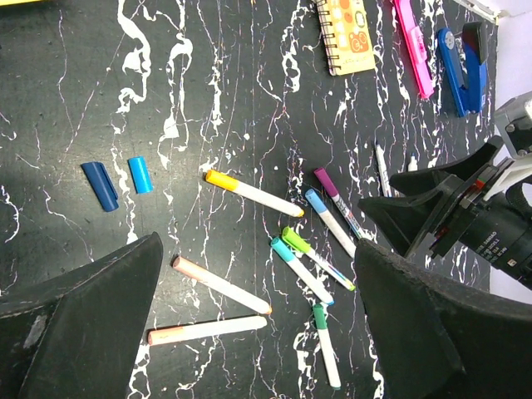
Would at least one of these be false in the camera view: 'the blue cap @ (95,170) is right of the gripper', 'the gripper is left of the blue cap @ (95,170)'?
Answer:
yes
Reading across the image the way English is read, which one comes earlier, the yellow-capped pen @ (214,178) or the blue cap @ (95,170)?
Answer:
the blue cap
From the camera's perspective, if the gripper moves sideways to knock the yellow-capped pen @ (214,178) aside, is the gripper side farthest from the yellow-capped pen @ (214,178) its left or right?
Answer:
right
